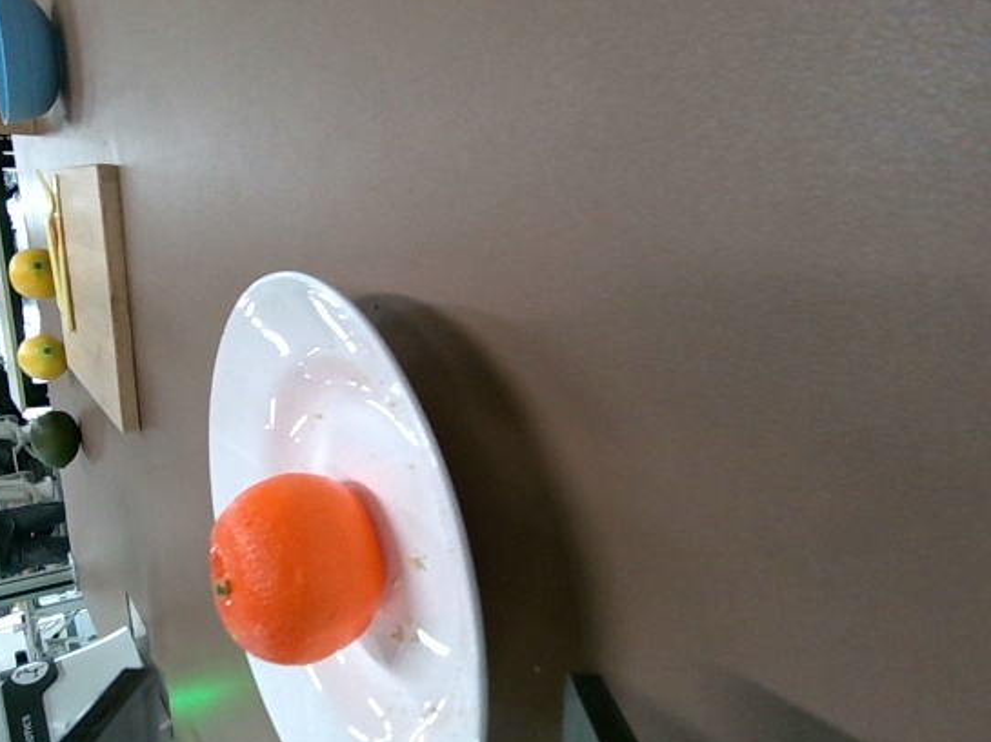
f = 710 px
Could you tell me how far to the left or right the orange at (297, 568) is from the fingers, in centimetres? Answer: Just about 3.0 centimetres to the left.
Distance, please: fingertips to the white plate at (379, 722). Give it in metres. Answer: My estimate: 0.136 metres.
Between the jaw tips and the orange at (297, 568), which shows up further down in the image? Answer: In the image, the jaw tips appear further down.
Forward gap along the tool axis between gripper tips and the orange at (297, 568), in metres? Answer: 0.090 metres or so.
